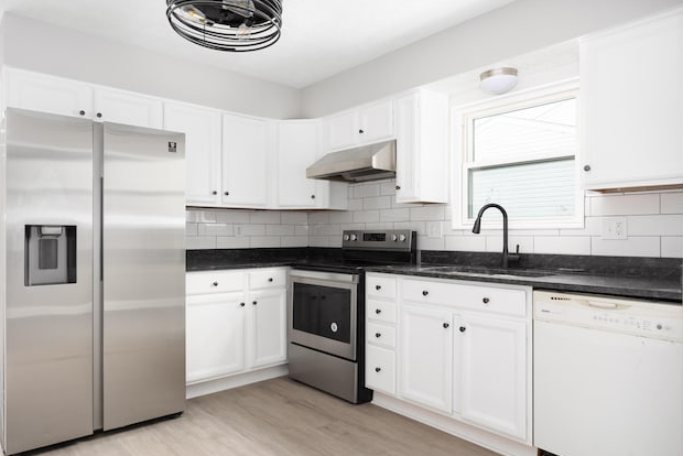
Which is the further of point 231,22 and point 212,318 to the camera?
point 212,318

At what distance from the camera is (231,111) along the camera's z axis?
3901 mm

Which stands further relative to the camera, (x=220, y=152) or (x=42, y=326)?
(x=220, y=152)

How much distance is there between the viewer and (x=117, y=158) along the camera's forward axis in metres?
2.71

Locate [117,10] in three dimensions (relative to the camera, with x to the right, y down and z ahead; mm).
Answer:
(-1413, -1371, 2921)

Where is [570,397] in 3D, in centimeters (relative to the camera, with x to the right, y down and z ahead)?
(104, 77, 211)

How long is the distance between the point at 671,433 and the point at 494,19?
2.37 meters

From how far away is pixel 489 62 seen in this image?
9.48 feet

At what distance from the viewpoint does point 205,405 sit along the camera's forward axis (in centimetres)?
315

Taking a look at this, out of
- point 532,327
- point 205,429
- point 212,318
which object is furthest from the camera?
point 212,318

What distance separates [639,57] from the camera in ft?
7.11

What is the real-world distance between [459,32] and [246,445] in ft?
9.39

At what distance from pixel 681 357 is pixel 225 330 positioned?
8.86 ft

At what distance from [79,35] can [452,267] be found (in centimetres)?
304

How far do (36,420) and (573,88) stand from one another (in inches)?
140

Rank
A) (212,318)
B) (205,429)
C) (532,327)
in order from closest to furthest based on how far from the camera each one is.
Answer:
(532,327), (205,429), (212,318)

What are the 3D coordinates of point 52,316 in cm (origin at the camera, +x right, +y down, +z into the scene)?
(-155, 48, 248)

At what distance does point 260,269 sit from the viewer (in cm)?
360

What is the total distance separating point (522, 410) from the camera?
7.51 ft

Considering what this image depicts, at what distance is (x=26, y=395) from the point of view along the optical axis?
241cm

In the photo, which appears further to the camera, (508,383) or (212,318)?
(212,318)

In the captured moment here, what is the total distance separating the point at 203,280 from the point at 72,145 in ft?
3.95

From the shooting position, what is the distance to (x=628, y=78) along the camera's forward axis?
220 cm
